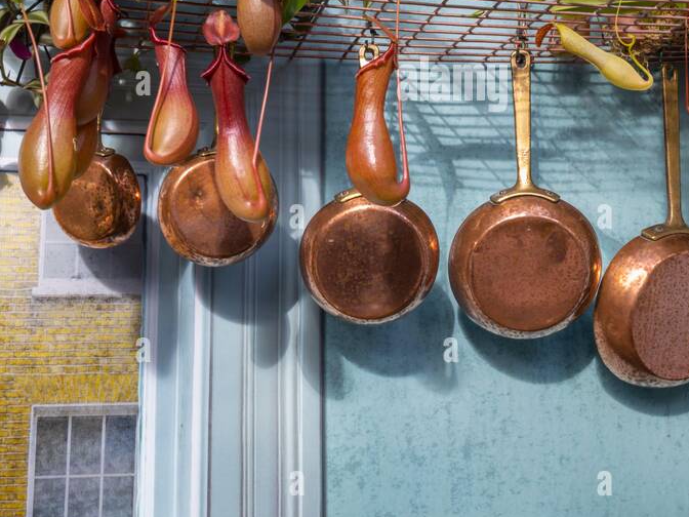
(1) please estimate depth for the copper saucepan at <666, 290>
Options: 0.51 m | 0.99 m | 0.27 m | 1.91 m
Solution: 1.91 m
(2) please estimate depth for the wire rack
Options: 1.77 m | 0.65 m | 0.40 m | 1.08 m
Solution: 1.77 m
